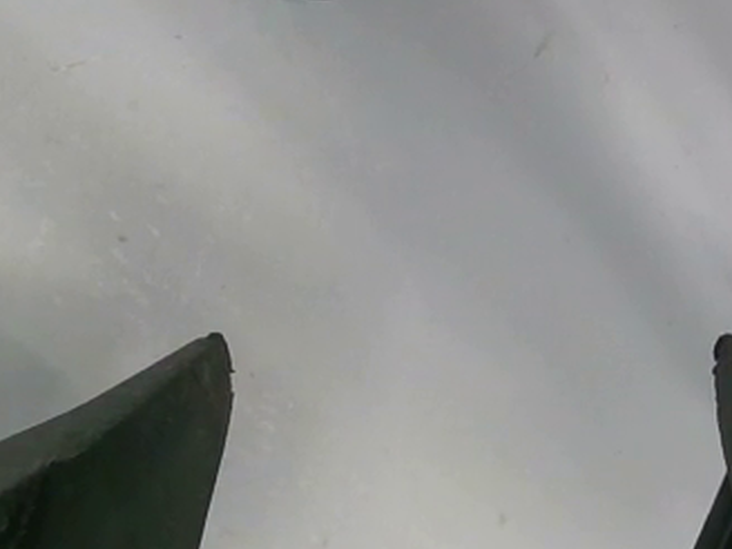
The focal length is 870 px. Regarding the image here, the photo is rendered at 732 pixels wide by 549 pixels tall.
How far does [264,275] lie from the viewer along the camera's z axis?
0.215m

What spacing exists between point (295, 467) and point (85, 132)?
9.2cm

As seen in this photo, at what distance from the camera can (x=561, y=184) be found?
0.269 meters

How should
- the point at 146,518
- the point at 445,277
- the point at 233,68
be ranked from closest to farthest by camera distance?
1. the point at 146,518
2. the point at 233,68
3. the point at 445,277

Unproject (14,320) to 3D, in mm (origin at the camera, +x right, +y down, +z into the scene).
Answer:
(-70, 9, 186)

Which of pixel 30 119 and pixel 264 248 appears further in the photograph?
pixel 264 248

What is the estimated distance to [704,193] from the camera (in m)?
0.309

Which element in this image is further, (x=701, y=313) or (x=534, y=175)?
(x=701, y=313)

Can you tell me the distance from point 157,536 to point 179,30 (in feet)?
0.409

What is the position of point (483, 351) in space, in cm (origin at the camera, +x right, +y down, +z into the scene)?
(3.4, 2.2, 25.1)

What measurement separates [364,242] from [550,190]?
0.070 metres

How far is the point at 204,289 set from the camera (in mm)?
207

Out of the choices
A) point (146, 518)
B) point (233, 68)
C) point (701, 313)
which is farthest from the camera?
point (701, 313)

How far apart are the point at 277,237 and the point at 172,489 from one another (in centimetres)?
9.8

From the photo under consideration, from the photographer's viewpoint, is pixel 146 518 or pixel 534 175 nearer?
pixel 146 518

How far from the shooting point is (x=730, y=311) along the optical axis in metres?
0.317

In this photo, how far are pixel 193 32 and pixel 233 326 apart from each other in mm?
69

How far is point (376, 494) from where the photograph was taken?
0.230 m

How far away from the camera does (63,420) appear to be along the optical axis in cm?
11.1

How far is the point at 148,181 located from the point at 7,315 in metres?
0.040

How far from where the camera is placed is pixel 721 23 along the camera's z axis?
12.46 inches

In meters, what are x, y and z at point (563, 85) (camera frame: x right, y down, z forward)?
(0.063, -0.060, 0.270)

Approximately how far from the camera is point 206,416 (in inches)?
5.56
